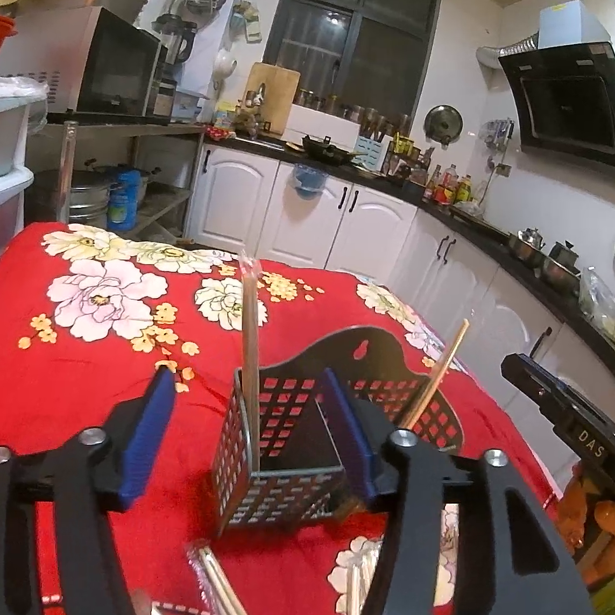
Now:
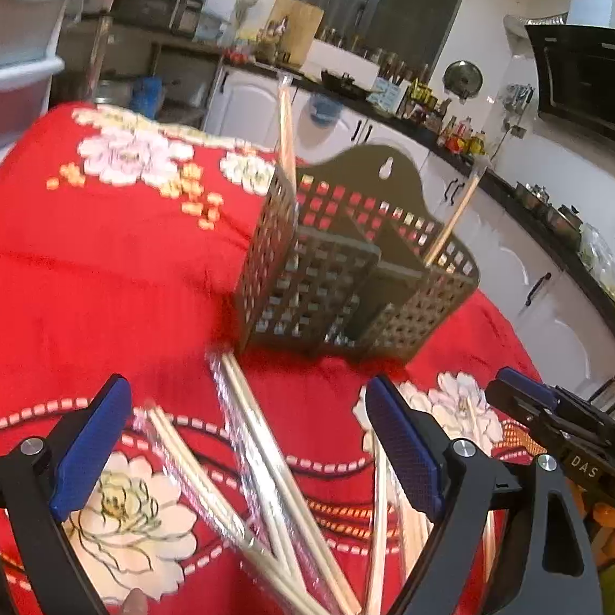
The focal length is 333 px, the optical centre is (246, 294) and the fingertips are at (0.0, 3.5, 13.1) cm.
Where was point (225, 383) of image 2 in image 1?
[203, 572]
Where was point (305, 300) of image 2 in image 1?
[274, 504]
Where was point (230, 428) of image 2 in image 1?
[210, 609]
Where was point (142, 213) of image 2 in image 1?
[115, 377]
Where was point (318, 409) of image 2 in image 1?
[293, 583]
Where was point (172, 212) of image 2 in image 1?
[146, 373]
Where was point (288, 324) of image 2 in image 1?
[261, 516]
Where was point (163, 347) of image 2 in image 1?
[143, 542]
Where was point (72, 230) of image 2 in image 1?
[47, 408]
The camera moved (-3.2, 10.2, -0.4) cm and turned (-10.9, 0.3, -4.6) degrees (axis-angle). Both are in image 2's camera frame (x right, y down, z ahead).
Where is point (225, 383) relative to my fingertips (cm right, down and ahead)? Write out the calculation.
In image 1: (203, 572)
Lens distortion: too large to triangulate
Depth ≈ 21.6 cm
Right of the camera = (x − centre x) × depth ÷ focal length = (225 − 246) × 21.6 ÷ 333 = -1.4 cm
Down from the camera = (y − centre y) × depth ÷ focal length = (383 − 294) × 21.6 ÷ 333 = 5.8 cm
Offset = (right, down, depth) − fingertips = (-1.4, 5.8, 21.6) − (0.0, 3.5, 13.1) = (-1.4, 2.3, 8.5) cm
Is that point where the fingertips would close? no
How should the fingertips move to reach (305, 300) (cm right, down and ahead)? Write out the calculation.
In image 1: (274, 504)
Lens distortion: too large to triangulate
Depth ≈ 22.1 cm
Right of the camera = (x − centre x) × depth ÷ focal length = (305 − 246) × 22.1 ÷ 333 = 3.9 cm
Down from the camera = (y − centre y) × depth ÷ focal length = (300 − 294) × 22.1 ÷ 333 = 0.4 cm
Offset = (right, down, depth) − fingertips = (3.9, 0.4, 22.1) − (0.0, 3.5, 13.1) = (3.9, -3.1, 9.0) cm
Is that point where the fingertips would close? no
